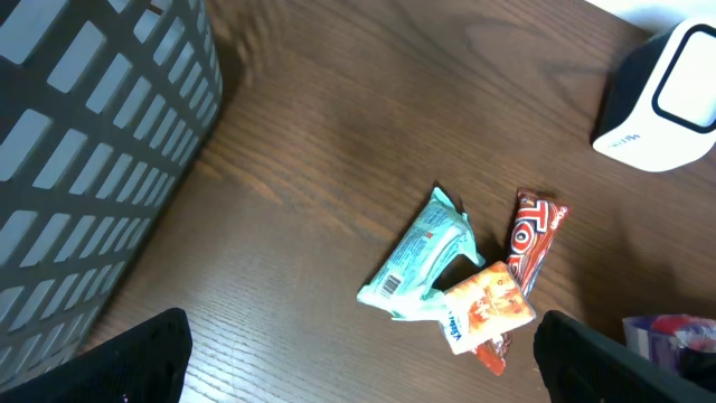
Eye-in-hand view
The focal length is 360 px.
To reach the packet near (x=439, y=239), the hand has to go right.
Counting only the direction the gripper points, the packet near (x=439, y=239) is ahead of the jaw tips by one hundred ninety-eight millimetres.
